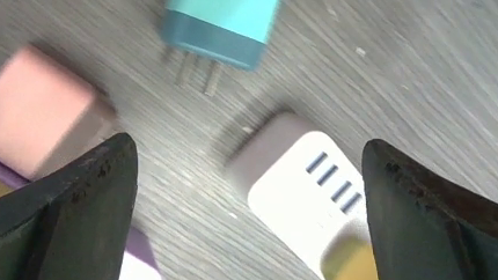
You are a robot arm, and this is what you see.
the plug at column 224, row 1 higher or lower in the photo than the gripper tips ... higher
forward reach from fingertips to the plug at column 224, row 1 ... 7.4 cm
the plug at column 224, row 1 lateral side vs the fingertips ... left
